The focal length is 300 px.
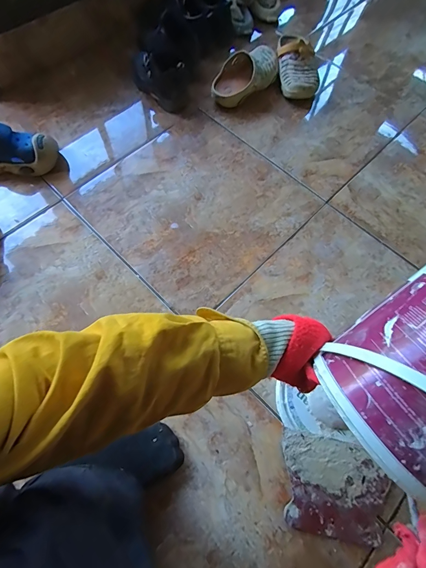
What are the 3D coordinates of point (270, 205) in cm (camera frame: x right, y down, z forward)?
(12.4, -16.8, 64.9)

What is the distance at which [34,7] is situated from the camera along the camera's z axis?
0.692 metres

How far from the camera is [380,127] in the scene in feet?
2.462

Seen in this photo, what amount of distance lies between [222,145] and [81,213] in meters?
0.355

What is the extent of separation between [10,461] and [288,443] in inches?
14.80

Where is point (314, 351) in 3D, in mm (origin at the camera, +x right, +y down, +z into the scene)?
(112, 75, 335)

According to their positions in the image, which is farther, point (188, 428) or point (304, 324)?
point (188, 428)

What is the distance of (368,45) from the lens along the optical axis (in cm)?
85.9

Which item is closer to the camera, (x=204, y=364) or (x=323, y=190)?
(x=204, y=364)

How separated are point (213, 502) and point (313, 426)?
18.4 centimetres

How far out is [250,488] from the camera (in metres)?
0.446

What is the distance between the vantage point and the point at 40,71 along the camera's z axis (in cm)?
79.0

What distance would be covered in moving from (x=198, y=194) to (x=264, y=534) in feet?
1.975

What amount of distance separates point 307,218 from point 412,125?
1.368ft

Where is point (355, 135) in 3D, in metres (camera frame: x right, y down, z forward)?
(0.346, -0.361, 0.737)

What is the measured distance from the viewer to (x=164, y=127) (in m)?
0.730

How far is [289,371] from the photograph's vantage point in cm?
33.5

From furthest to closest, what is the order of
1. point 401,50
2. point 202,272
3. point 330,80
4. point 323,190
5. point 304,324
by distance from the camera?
point 401,50
point 330,80
point 323,190
point 202,272
point 304,324

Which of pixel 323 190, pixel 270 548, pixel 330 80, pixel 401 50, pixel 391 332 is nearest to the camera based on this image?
pixel 391 332

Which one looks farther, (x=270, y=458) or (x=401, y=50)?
(x=401, y=50)

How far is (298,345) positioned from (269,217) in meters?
0.375

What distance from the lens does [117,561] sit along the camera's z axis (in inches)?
6.89

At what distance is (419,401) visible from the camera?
252 millimetres
